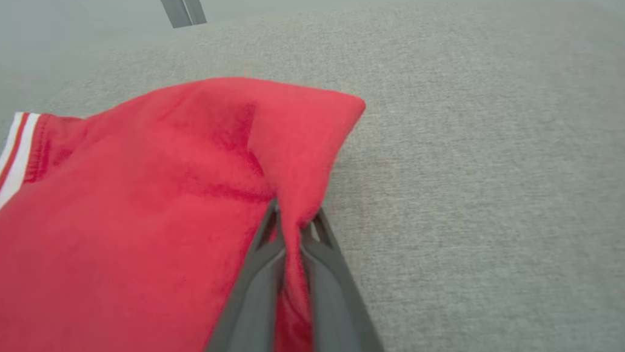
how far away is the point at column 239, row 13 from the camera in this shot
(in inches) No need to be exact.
about 23 inches
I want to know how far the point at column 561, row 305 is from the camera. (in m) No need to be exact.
about 0.12 meters
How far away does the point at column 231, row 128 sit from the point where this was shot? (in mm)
about 128 millimeters
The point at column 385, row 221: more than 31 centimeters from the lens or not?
no
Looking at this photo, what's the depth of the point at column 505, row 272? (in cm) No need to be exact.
about 13 centimeters
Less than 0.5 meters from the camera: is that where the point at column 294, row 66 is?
yes
